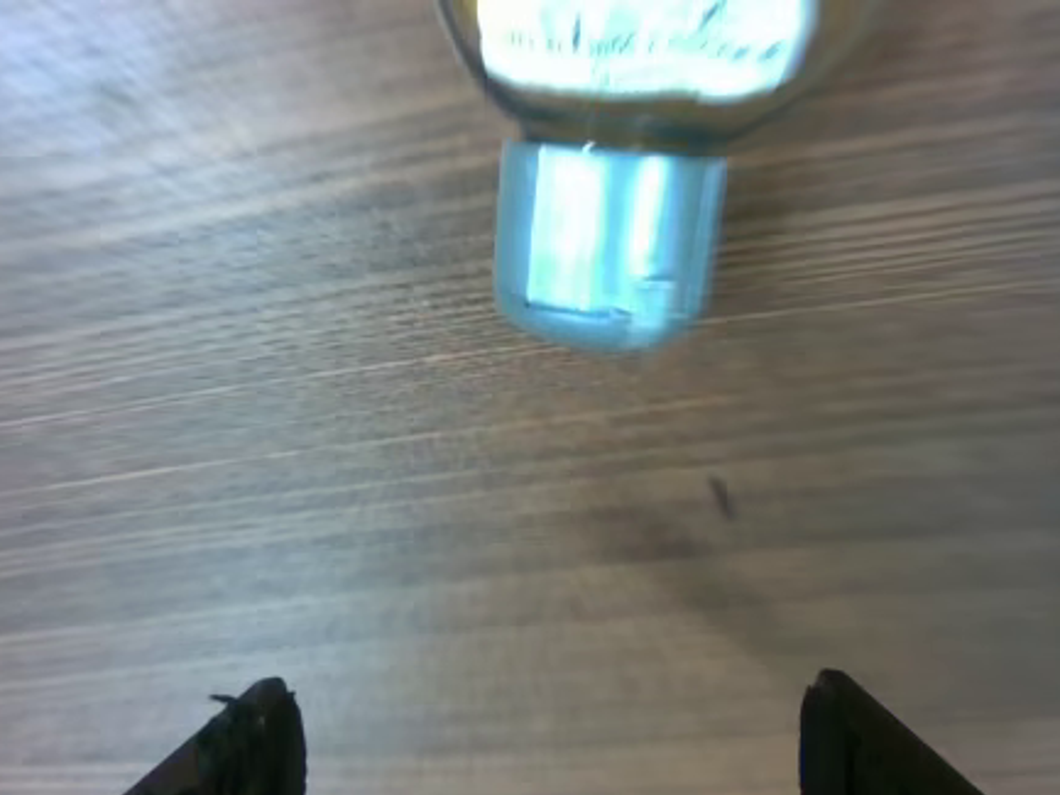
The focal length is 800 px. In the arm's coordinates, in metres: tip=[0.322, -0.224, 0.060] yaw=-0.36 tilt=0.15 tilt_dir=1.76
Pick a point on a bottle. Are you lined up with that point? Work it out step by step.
Bottle: pixel (637, 81)
Spot straight below the gripper: (595, 505)
Offset right in the image ≈ 0.006 m
Offset up in the image ≈ 0.073 m
Image right, in the arm's axes = (cos(yaw), sin(yaw)) = (cos(-0.36), sin(-0.36)) = (0.936, -0.352)
Image up, in the arm's axes = (-sin(yaw), cos(yaw)) = (0.352, 0.936)
Move = offset right * image right + offset up * image up = 0.006 * (0.936, -0.352) + 0.073 * (0.352, 0.936) = (0.031, 0.066) m
Target = tip + move = (0.322, -0.224) + (0.031, 0.066) = (0.353, -0.158) m
Length of the move = sqrt(0.031^2 + 0.066^2) = 0.073 m
Lined up (within 0.02 m)? 0.073 >= 0.02, so no
